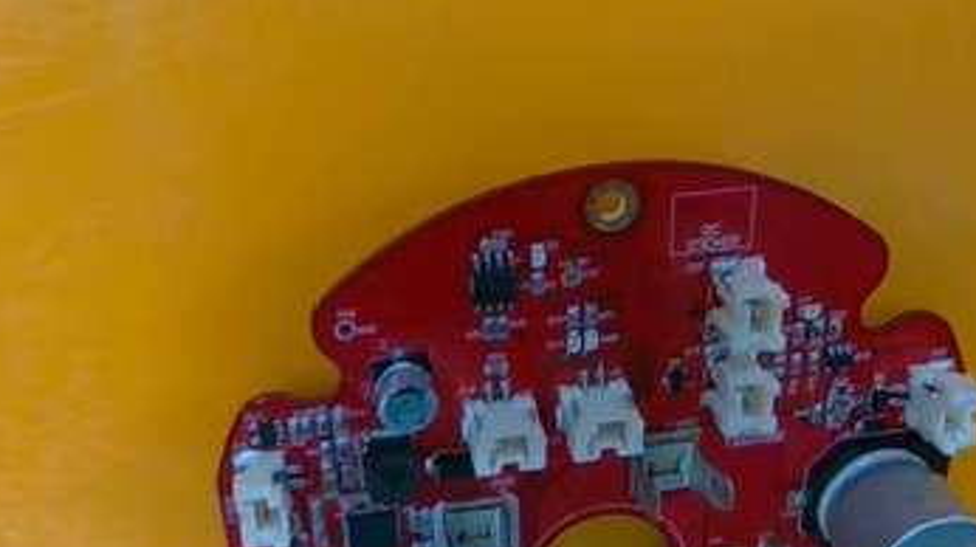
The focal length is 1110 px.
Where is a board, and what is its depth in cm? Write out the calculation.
Pixel: (605, 486)
Opposite edges: (221, 464), (949, 486)
Apparent size = sqrt((949 - 221)^2 + (486 - 464)^2) = 728 px
True size: about 8.6 cm
Depth = focal length * true size / apparent size = 1110 * 8.6 / 728 = 13.1 cm
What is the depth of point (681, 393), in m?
0.13
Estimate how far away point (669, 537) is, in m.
0.14
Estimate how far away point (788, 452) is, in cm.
13.7
